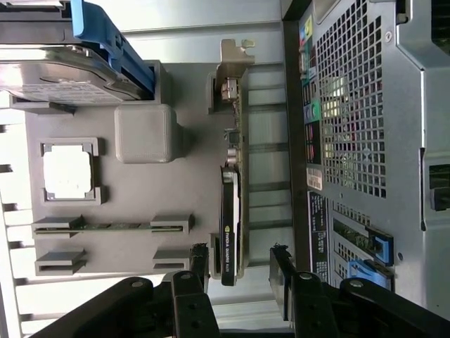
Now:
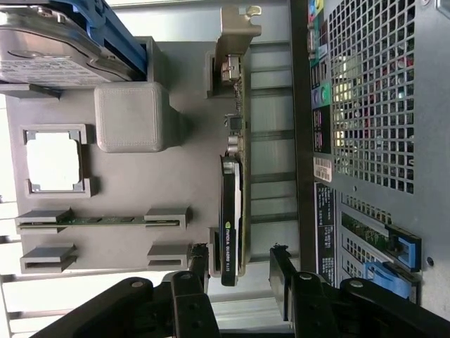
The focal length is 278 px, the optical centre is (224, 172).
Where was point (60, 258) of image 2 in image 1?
[71, 262]
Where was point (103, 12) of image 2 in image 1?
[121, 45]
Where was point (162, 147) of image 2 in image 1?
[171, 159]
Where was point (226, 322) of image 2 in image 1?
[226, 324]
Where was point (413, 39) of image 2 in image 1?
[380, 68]
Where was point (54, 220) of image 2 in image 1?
[67, 225]
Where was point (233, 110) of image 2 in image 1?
[232, 125]
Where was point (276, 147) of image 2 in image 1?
[272, 158]
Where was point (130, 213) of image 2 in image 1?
[137, 219]
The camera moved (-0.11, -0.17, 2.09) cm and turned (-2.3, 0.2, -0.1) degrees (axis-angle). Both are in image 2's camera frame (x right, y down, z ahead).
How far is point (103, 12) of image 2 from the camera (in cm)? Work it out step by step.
In image 1: (121, 45)
Lens distortion: small
Corrected for the turn = (121, 45) rotated by (2.3, -0.2, 0.1) degrees = (118, 31)
Disparity in y = 31 - 12 = 19 px
Pixels from centre = 31 - 172 = -141 px
Depth = (focal length * move down - pixels from centre * move ahead) / disparity = (278 * (-0.17) - (-141) * 2.09) / 19 = (-47.26 - (-294.69)) / 19 = 247.43 / 19 = 13.0 cm
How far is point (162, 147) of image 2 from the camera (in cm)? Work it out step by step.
In image 1: (171, 159)
Lens distortion: small
Corrected for the turn = (171, 159) rotated by (2.3, -0.2, 0.1) degrees = (170, 148)
Disparity in x = 170 - 162 = 8 px, too small to triangulate
Estimated depth ~ 11.7 cm
